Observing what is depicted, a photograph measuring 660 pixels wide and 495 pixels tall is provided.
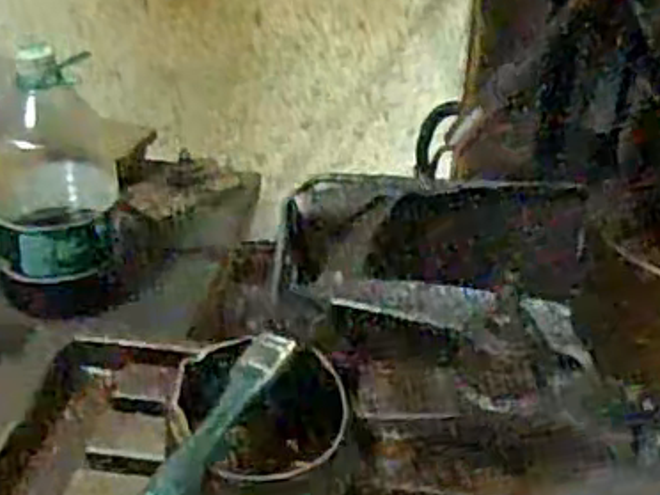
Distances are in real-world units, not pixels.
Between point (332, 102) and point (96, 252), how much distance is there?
0.523m

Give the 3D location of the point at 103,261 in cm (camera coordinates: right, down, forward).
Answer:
(-31.1, 1.9, 139.9)

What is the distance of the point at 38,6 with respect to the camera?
174.4 centimetres

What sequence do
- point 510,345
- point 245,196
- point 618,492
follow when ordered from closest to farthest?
point 618,492
point 510,345
point 245,196

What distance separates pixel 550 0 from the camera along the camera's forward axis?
707mm

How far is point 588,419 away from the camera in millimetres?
595

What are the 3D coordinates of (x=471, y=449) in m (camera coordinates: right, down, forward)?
(0.085, 0.122, 0.607)

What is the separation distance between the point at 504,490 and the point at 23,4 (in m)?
1.443

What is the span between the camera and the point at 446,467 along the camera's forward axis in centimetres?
60.5

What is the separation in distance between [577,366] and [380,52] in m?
1.134

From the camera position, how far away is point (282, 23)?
5.429 ft

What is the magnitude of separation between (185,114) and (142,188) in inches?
9.89

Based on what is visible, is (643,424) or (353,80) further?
(353,80)

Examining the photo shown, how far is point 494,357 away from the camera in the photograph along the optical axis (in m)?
0.630

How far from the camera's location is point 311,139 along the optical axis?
5.698 feet

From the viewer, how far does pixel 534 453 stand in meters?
0.598

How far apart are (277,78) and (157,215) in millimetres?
329

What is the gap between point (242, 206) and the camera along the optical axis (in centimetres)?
164.8

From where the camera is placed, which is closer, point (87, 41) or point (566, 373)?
point (566, 373)

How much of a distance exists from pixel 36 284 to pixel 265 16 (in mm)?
595

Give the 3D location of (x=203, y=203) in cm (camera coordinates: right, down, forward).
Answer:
(-20.1, -7.1, 159.9)

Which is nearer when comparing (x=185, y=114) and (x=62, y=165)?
(x=62, y=165)

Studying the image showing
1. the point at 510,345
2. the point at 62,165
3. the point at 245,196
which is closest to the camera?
the point at 510,345
